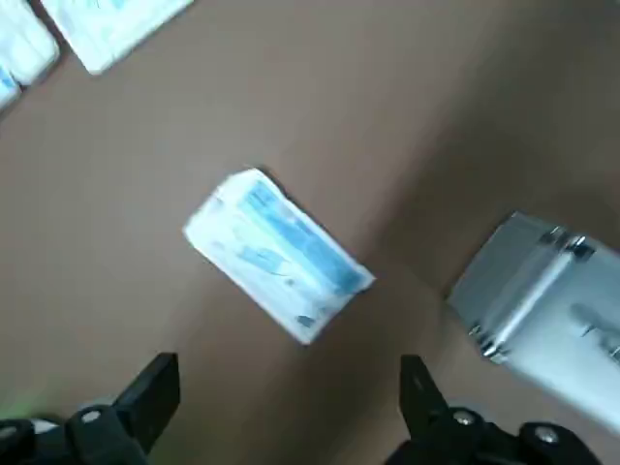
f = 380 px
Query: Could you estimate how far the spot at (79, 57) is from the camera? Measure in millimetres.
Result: About 482 mm.
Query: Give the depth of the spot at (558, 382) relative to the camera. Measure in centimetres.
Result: The depth is 38.6 cm.
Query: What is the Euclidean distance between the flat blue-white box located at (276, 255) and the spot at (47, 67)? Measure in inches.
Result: 15.3 in or so.
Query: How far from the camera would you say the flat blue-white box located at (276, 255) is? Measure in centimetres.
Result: Looks like 51.6 cm.
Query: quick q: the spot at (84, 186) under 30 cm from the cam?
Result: no
